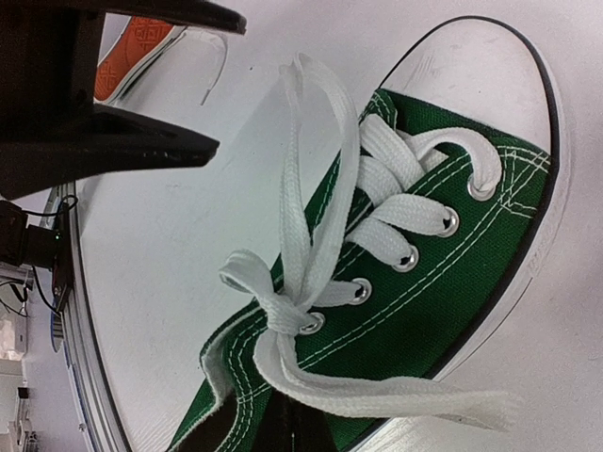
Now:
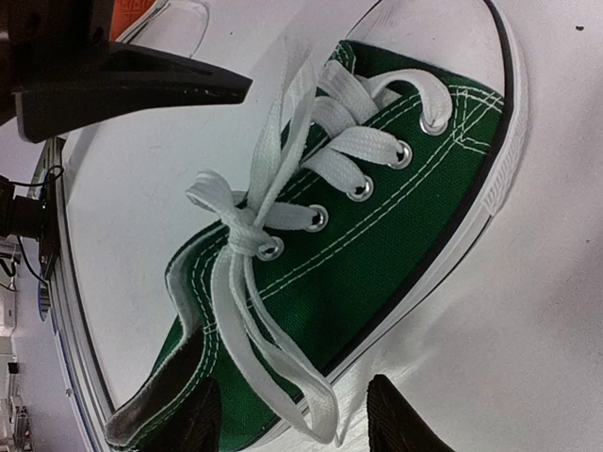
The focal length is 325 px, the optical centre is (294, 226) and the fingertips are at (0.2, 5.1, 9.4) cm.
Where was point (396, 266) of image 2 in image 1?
[439, 337]
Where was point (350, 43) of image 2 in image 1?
[390, 94]
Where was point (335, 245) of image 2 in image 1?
[378, 316]
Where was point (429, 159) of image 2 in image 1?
[476, 226]
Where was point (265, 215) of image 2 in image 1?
[305, 295]
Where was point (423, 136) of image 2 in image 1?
[471, 201]
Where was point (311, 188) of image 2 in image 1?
[355, 263]
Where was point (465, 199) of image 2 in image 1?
[511, 266]
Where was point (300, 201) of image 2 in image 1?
[343, 276]
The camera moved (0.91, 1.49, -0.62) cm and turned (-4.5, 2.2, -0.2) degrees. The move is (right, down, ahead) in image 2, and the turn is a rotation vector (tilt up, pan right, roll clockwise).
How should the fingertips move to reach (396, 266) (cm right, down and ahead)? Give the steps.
Match in image 1: (439, 337)
Lens distortion: too large to triangulate
Depth by eye: about 10.4 cm
Right of the camera = (x - centre x) * depth / focal length = (396 - 294) * 10.4 / 325 = 3.3 cm
Down from the camera = (y - centre y) * depth / focal length = (266 - 226) * 10.4 / 325 = 1.3 cm
From the fingertips = (right, down, depth) - fingertips = (3.3, 1.3, 10.4) - (0.2, 5.1, 9.4) = (3.1, -3.8, 1.0) cm
Would the fingertips close on that exact spot? no
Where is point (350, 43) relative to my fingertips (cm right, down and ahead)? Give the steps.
Match in image 1: (390, 94)
Lens distortion: large, but it mostly cancels out here
With the camera's turn undone = (390, 94) rotated by (4.5, -2.2, 0.2) degrees = (380, 65)
Disparity in x = 380 - 350 = 30 px
Pixels from centre = 380 - 294 = 86 px
Depth = (focal length * move right - pixels from centre * move ahead) / disparity = (325 * 0.91 - 86 * (-0.62)) / 30 = (295.75 - (-53.32)) / 30 = 349.07 / 30 = 11.6 cm
Right of the camera: about 2.3 cm
Down from the camera: about -7.4 cm
From the fingertips = (right, down, depth) - fingertips = (2.3, -7.4, 11.6) - (0.2, 5.1, 9.4) = (2.1, -12.5, 2.2) cm
Would the fingertips close on that exact spot? no
